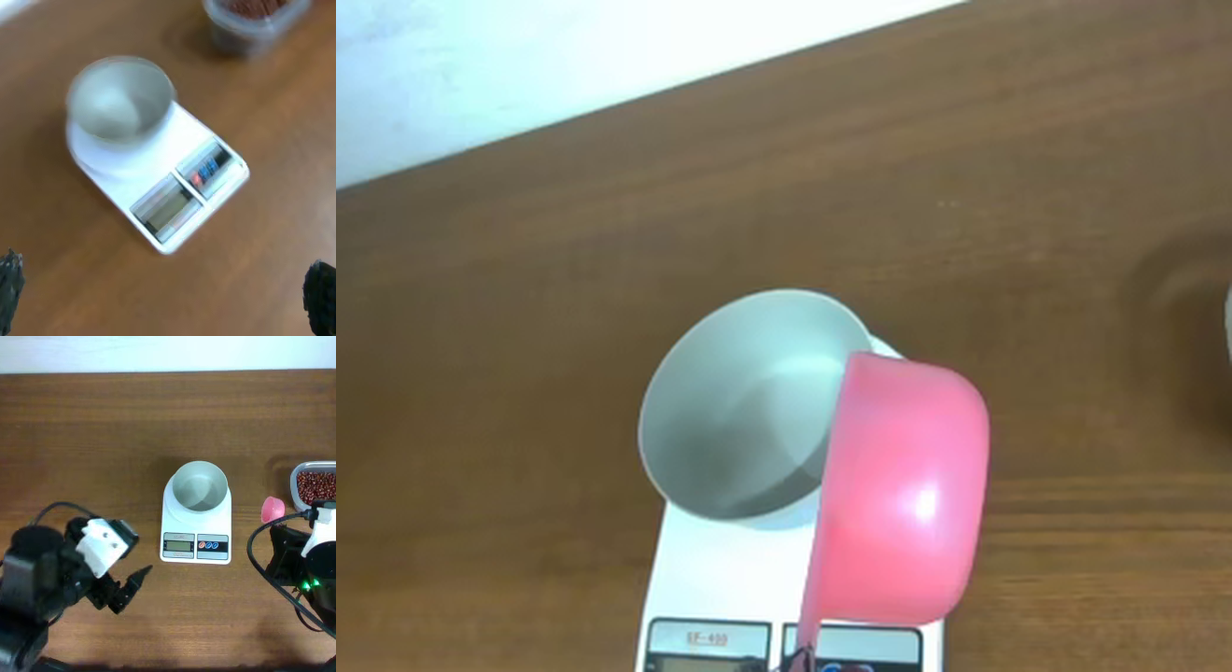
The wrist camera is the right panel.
1. How far is the bowl at x=740, y=406 from me, looking through this camera?
409mm.
2. Exceeds 49mm in width: the pink scoop at x=907, y=494?
Nope.
3. how long is the pink scoop at x=907, y=494
39mm.
4. Looking at this photo, what's the depth of the pink scoop at x=907, y=494?
106mm.
